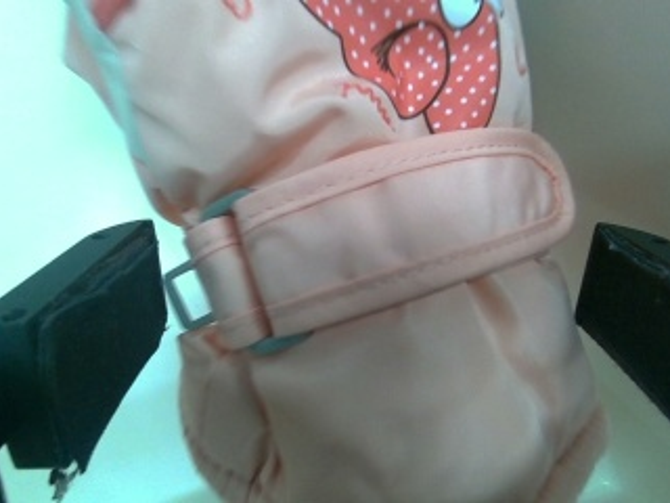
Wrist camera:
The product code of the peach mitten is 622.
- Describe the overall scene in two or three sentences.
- A padded peach mitten with a strap across it lies on a pale surface. Part of a red cartoon print with white dots shows near the top. Black gripper jaws are visible at the left and right edges of the photo.
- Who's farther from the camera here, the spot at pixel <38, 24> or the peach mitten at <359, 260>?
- the spot at pixel <38, 24>
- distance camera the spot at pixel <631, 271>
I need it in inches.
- 3.1 inches
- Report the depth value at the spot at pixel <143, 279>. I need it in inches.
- 3.3 inches
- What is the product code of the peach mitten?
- It is 622.
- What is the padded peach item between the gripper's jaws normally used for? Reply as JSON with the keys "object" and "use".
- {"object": "mitten", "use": "keeping a hand warm"}
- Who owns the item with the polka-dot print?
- The photo can't show who owns it.
